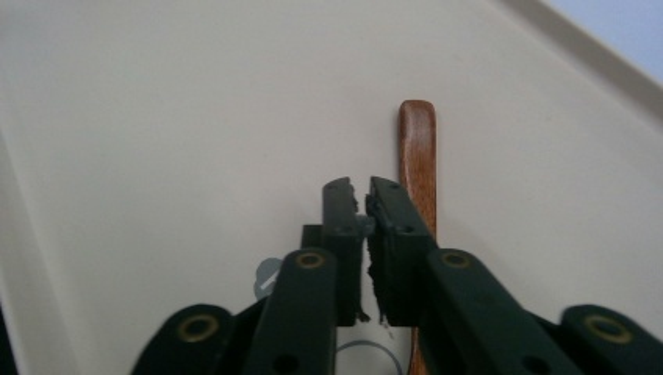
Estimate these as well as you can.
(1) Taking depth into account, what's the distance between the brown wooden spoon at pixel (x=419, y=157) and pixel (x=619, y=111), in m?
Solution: Estimated: 0.096 meters.
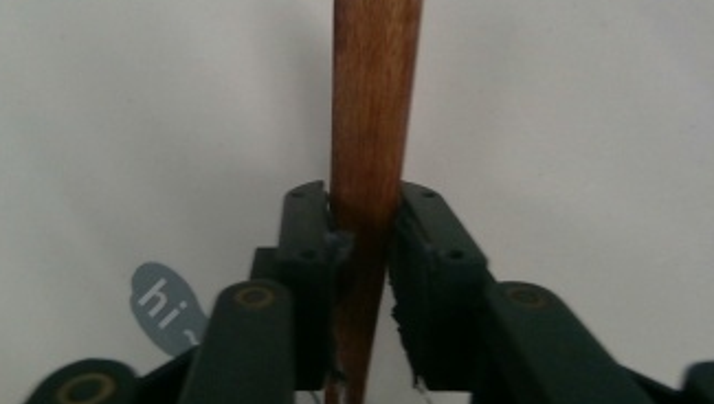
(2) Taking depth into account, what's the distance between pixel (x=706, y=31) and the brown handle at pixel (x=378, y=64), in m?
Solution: Estimated: 0.101 meters.
